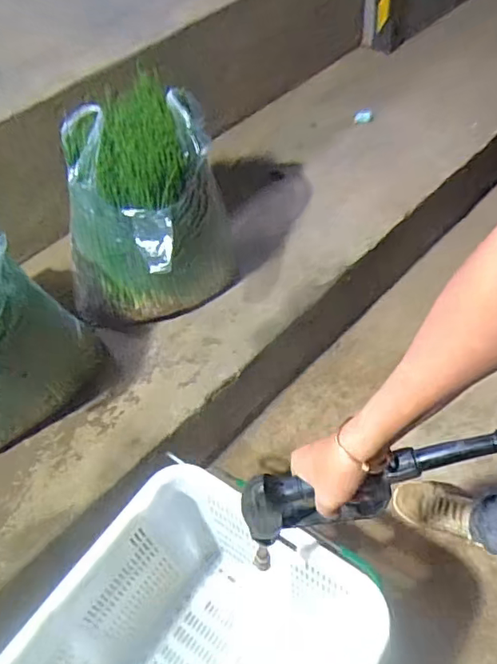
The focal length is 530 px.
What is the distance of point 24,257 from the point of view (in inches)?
59.12

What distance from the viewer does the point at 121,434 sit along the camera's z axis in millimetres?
1141

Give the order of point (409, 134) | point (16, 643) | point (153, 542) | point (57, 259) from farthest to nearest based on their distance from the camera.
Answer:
1. point (409, 134)
2. point (57, 259)
3. point (153, 542)
4. point (16, 643)

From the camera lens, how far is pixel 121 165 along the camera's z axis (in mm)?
1033

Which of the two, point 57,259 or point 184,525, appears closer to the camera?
point 184,525

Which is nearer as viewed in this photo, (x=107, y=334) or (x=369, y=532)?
(x=369, y=532)

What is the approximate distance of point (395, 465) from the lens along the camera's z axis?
54.2cm

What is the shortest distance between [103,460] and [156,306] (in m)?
0.37

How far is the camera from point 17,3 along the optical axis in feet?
4.03

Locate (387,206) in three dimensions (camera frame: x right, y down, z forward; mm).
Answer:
(393, -353, 1491)

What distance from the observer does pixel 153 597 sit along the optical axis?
3.457ft

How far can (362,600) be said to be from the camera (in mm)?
1043

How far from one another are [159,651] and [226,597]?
0.17 m

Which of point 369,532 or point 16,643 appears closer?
point 16,643

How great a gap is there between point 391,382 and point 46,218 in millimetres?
1254

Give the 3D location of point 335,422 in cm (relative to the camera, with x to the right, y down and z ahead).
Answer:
(22.7, 23.5, 137.1)

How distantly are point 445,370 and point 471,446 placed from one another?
0.14 metres

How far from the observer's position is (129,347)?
123.2cm

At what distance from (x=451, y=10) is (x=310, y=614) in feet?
7.18

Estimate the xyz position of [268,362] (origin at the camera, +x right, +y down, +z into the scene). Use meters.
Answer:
(0.051, 0.081, 1.383)

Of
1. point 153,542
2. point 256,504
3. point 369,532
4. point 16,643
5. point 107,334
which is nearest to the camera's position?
point 256,504

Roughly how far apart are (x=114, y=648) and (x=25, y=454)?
40.9 cm

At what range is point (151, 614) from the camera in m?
1.06
